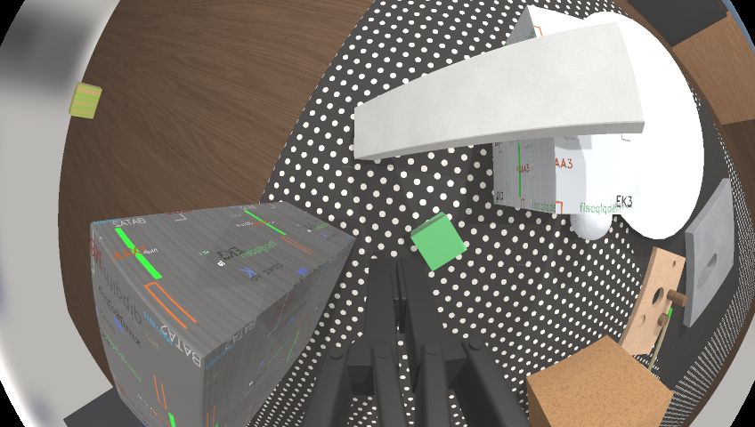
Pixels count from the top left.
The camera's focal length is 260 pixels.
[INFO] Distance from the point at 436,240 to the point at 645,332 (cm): 31.6
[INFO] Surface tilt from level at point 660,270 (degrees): 0
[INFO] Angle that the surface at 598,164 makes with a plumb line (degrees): 90
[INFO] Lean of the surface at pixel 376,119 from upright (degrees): 45
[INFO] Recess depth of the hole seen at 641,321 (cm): 0.3
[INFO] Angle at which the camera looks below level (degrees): 81
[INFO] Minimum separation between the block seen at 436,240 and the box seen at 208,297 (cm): 4.6
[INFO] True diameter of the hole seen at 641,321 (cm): 1.7
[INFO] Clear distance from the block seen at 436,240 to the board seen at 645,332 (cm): 24.4
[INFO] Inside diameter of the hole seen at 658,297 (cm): 2.6
